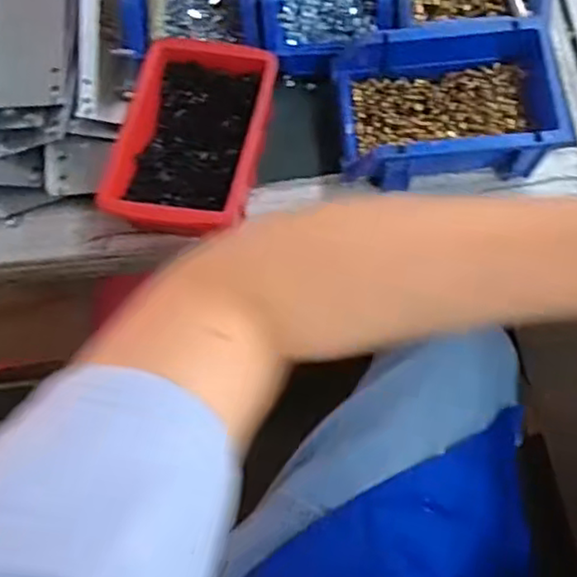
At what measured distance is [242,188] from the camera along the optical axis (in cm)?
46.1

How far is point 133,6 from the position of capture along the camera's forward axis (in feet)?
1.652

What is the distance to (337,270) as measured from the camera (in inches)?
10.69

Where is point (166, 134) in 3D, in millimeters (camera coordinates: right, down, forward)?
(-92, -122, 513)

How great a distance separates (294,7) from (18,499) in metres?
0.437

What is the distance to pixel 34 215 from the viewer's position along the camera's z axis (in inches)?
20.72

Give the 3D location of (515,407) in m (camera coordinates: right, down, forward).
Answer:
(0.219, 0.111, 0.622)

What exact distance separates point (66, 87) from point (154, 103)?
0.220 feet

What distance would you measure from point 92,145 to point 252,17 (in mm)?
163

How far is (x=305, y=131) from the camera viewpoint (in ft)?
1.783

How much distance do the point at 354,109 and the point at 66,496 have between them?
0.366 meters

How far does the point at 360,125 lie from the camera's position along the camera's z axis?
1.593 ft

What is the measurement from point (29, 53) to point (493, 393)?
48.0 centimetres

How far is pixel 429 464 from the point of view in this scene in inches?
22.02

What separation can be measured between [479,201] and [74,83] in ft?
1.218

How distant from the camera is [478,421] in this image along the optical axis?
579 millimetres

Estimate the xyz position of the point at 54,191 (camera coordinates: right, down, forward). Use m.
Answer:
(-0.173, -0.076, 0.512)

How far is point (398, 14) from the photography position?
482 millimetres
